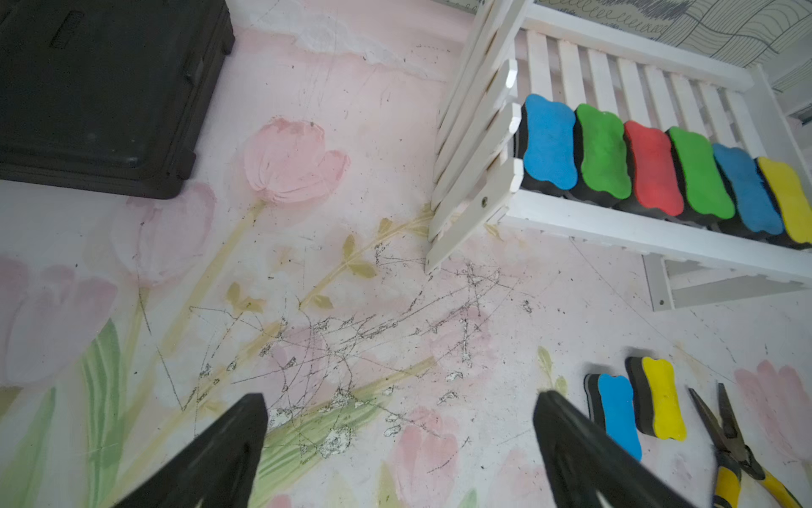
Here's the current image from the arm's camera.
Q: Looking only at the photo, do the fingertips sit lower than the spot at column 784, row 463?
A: No
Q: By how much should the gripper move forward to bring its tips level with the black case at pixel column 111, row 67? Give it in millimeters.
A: Roughly 222 mm
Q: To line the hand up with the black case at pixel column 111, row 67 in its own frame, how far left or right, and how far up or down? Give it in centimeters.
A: 24.9 cm left; 10.7 cm up
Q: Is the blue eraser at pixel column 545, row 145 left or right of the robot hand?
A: Right
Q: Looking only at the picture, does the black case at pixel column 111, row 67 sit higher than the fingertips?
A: Yes
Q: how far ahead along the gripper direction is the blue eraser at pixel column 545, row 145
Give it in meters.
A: Roughly 0.135 m
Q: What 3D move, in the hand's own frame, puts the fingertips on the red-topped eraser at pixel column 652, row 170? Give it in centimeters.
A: 17.5 cm right; 4.4 cm up; 13.6 cm forward
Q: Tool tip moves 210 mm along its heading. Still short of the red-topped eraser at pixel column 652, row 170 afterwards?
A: No
